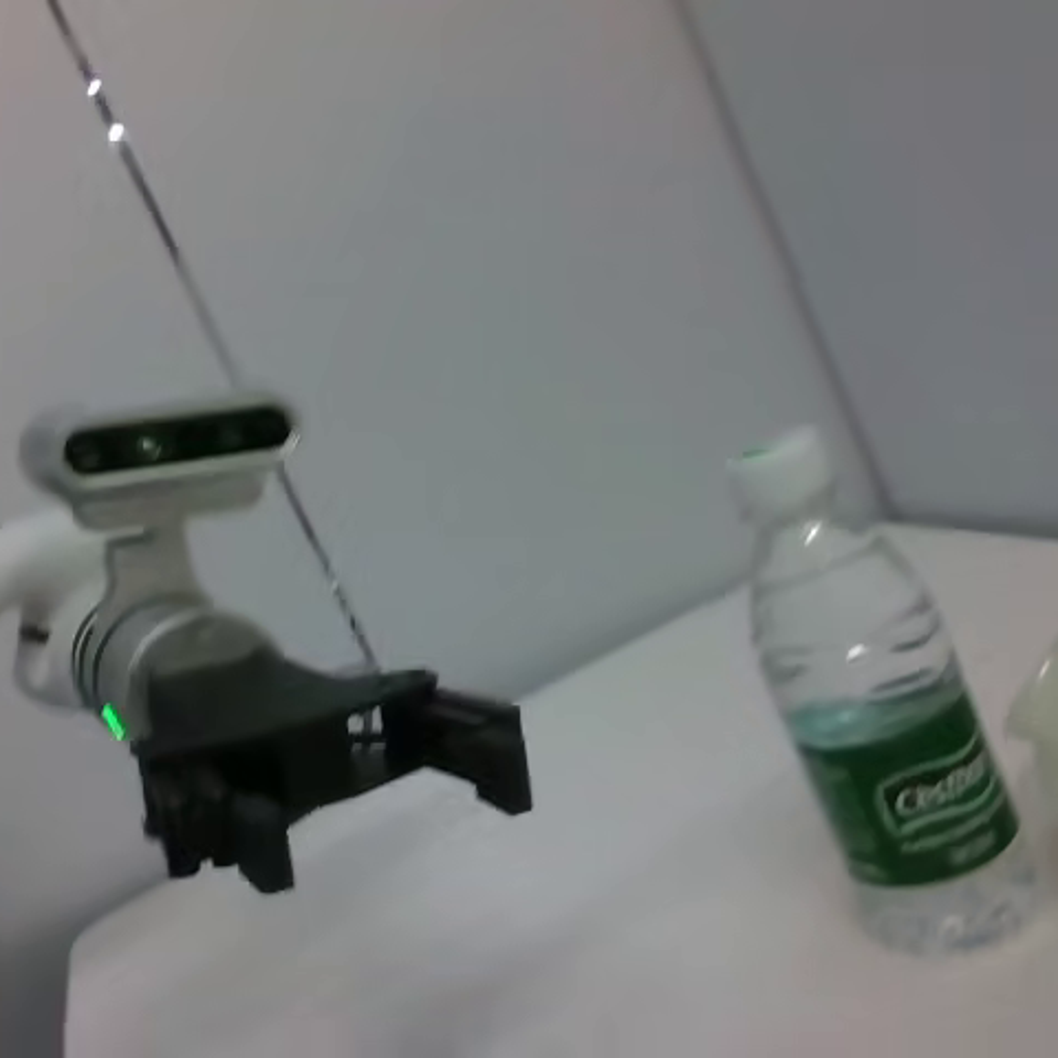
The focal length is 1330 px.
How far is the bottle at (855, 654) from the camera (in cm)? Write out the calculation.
Actual size ≈ 17.5 cm
Endpoints: (773, 443), (971, 948)
Size in pixels = √((971 − 773)² + (948 − 443)²) = 542 px
Distance = focal length × actual size ÷ size in pixels = 1330 × 17.5 ÷ 542 = 42.9 cm
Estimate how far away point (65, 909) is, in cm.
83.2
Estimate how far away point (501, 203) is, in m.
0.86
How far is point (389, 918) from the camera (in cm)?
64.8
